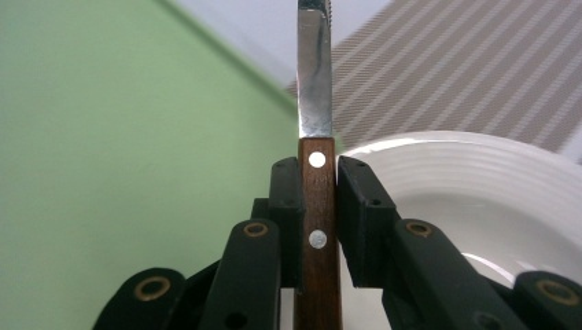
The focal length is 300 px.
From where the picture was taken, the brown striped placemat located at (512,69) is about twenty centimetres away.
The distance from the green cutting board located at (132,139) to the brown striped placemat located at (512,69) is twenty-six centimetres.
